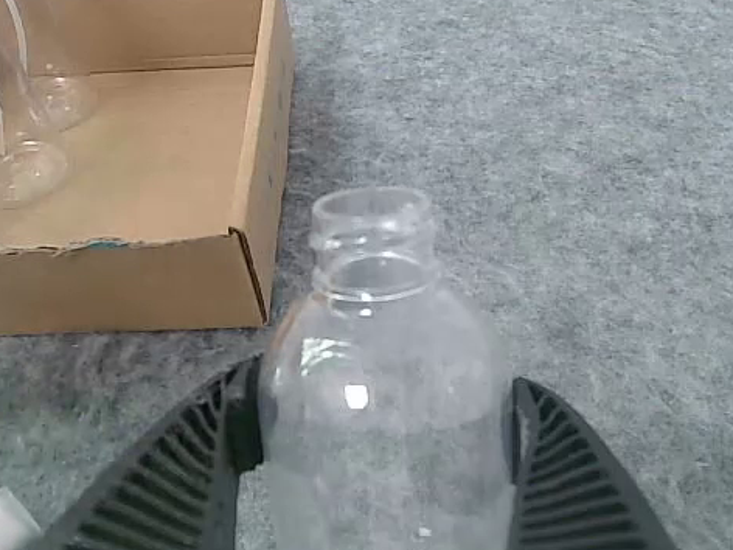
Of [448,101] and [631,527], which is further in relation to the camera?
[448,101]

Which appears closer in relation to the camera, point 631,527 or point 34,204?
point 631,527

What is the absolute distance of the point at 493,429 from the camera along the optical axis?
12.3 cm

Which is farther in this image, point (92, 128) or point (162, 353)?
point (92, 128)

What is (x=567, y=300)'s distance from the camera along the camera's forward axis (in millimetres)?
251

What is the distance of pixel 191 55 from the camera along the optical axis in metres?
0.36

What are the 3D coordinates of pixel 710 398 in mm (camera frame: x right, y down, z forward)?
(110, 39, 224)

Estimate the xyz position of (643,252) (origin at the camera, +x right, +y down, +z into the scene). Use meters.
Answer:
(0.105, -0.009, 0.264)

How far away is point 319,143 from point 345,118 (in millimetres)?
20

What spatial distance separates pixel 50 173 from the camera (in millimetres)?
319

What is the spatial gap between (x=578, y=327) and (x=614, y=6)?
20.8 cm

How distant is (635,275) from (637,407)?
0.182 ft

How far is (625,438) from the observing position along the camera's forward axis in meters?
0.22

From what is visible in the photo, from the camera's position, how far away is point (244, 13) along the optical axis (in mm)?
337

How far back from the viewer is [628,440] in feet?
0.71

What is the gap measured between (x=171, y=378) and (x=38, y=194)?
127 millimetres

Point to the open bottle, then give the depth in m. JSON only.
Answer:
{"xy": [379, 438], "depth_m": 0.120}

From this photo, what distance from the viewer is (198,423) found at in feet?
0.38
